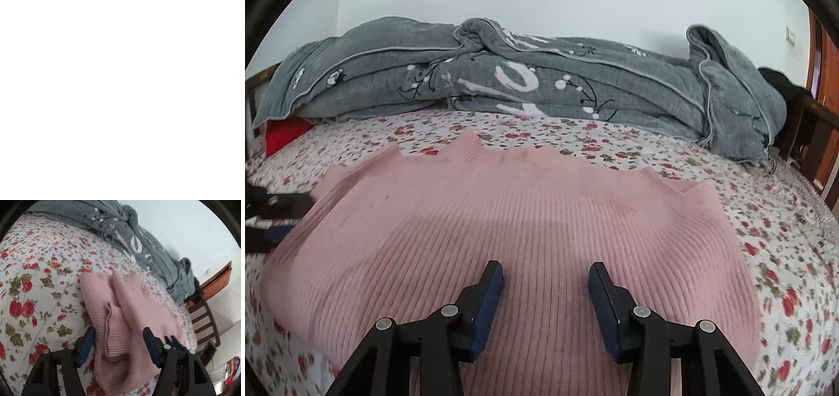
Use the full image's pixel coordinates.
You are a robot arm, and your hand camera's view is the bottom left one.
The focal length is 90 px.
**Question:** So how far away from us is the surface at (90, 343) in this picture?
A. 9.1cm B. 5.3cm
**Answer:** A

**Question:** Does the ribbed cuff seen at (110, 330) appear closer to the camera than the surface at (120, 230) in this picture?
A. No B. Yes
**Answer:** B

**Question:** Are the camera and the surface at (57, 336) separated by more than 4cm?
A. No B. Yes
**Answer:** B

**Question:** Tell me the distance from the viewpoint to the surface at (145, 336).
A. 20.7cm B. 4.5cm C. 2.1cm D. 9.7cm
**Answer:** D

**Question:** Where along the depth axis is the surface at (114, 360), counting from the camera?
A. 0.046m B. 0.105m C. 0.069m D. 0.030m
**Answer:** B

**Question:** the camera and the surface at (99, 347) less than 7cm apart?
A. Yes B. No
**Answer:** B

